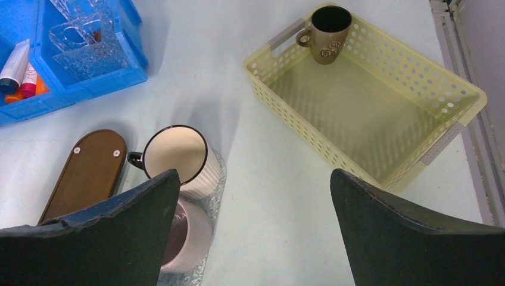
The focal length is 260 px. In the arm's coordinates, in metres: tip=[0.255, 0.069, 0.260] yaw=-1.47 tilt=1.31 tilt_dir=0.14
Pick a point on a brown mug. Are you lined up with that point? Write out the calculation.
Brown mug: pixel (323, 38)
Going straight down, the gripper lands at: (278, 226)
Offset right in the picture ≈ 0.089 m
Offset up in the picture ≈ 0.288 m
Picture right, in the arm's axes = (cos(yaw), sin(yaw)) = (cos(-1.47), sin(-1.47)) = (0.101, -0.995)
Picture up, in the arm's axes = (-sin(yaw), cos(yaw)) = (0.995, 0.101)
Move = offset right · picture right + offset up · picture up = 0.089 · (0.101, -0.995) + 0.288 · (0.995, 0.101) = (0.296, -0.059) m
Target = tip + move = (0.255, 0.069) + (0.296, -0.059) = (0.551, 0.010) m
Length of the move = √(0.296² + (-0.059)²) = 0.302 m
Lined up (within 0.02 m)? 0.302 ≥ 0.02, so no
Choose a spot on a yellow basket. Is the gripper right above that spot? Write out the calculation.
Yellow basket: pixel (379, 107)
Going straight down, the gripper lands at: (278, 226)
Offset right in the picture ≈ 0.182 m
Offset up in the picture ≈ 0.196 m
Picture right, in the arm's axes = (cos(yaw), sin(yaw)) = (cos(-1.47), sin(-1.47)) = (0.101, -0.995)
Picture up, in the arm's axes = (-sin(yaw), cos(yaw)) = (0.995, 0.101)
Move = offset right · picture right + offset up · picture up = 0.182 · (0.101, -0.995) + 0.196 · (0.995, 0.101) = (0.213, -0.161) m
Target = tip + move = (0.255, 0.069) + (0.213, -0.161) = (0.468, -0.092) m
Length of the move = √(0.213² + (-0.161)²) = 0.267 m
Lined up (within 0.02 m)? 0.267 ≥ 0.02, so no
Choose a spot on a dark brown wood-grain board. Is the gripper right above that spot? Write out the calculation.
Dark brown wood-grain board: pixel (84, 187)
Going straight down, the gripper lands at: (278, 226)
Offset right in the picture ≈ -0.310 m
Offset up in the picture ≈ 0.059 m
Picture right, in the arm's axes = (cos(yaw), sin(yaw)) = (cos(-1.47), sin(-1.47)) = (0.101, -0.995)
Picture up, in the arm's axes = (-sin(yaw), cos(yaw)) = (0.995, 0.101)
Move = offset right · picture right + offset up · picture up = -0.310 · (0.101, -0.995) + 0.059 · (0.995, 0.101) = (0.027, 0.314) m
Target = tip + move = (0.255, 0.069) + (0.027, 0.314) = (0.282, 0.383) m
Length of the move = √(0.027² + 0.314²) = 0.315 m
Lined up (within 0.02 m)? 0.315 ≥ 0.02, so no
